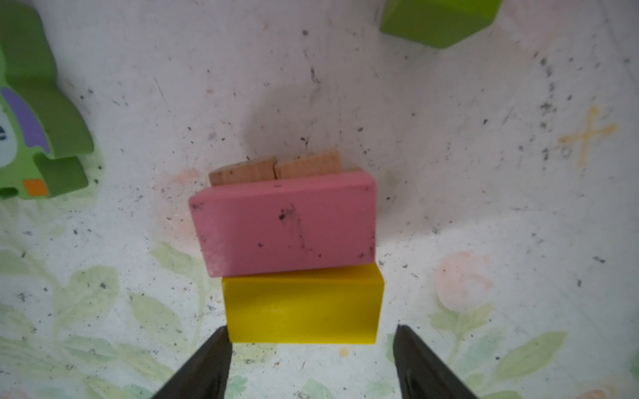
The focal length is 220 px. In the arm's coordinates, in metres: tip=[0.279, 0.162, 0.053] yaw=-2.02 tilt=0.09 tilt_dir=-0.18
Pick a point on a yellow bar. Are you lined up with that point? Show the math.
Yellow bar: pixel (302, 303)
Spot straight below the gripper: (310, 339)
Gap right in the picture ≈ -0.003 m
Gap up in the picture ≈ 0.022 m
Picture right, in the arm's axes = (cos(yaw), sin(yaw)) = (cos(-2.02), sin(-2.02)) = (-0.434, -0.901)
Picture up, in the arm's axes = (-sin(yaw), cos(yaw)) = (0.901, -0.434)
Move = gap right × picture right + gap up × picture up = -0.003 × (-0.434, -0.901) + 0.022 × (0.901, -0.434) = (0.021, -0.007) m
Goal = tip + move = (0.279, 0.162) + (0.021, -0.007) = (0.300, 0.155) m
Distance to move = √(0.021² + (-0.007)²) = 0.022 m
Lined up (within 0.02 m)? 0.022 ≥ 0.02, so no
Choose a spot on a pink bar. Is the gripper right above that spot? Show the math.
Pink bar: pixel (283, 224)
Spot straight below the gripper: (310, 339)
Gap right in the picture ≈ -0.009 m
Gap up in the picture ≈ 0.050 m
Picture right, in the arm's axes = (cos(yaw), sin(yaw)) = (cos(-2.02), sin(-2.02)) = (-0.434, -0.901)
Picture up, in the arm's axes = (-sin(yaw), cos(yaw)) = (0.901, -0.434)
Move = gap right × picture right + gap up × picture up = -0.009 × (-0.434, -0.901) + 0.050 × (0.901, -0.434) = (0.049, -0.014) m
Goal = tip + move = (0.279, 0.162) + (0.049, -0.014) = (0.328, 0.148) m
Distance to move = √(0.049² + (-0.014)²) = 0.051 m
Lined up (within 0.02 m)? 0.051 ≥ 0.02, so no
